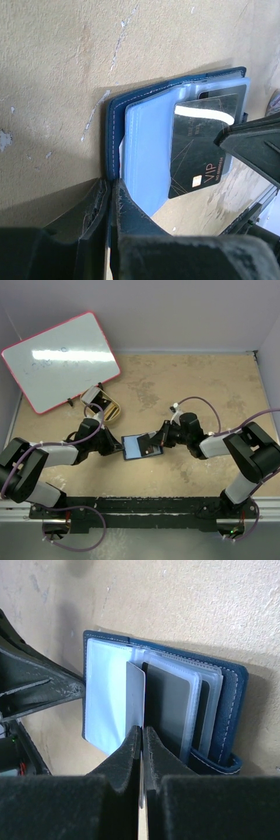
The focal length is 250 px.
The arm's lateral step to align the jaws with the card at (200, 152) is 3 inches to the right.
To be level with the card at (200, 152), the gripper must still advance 2 inches.
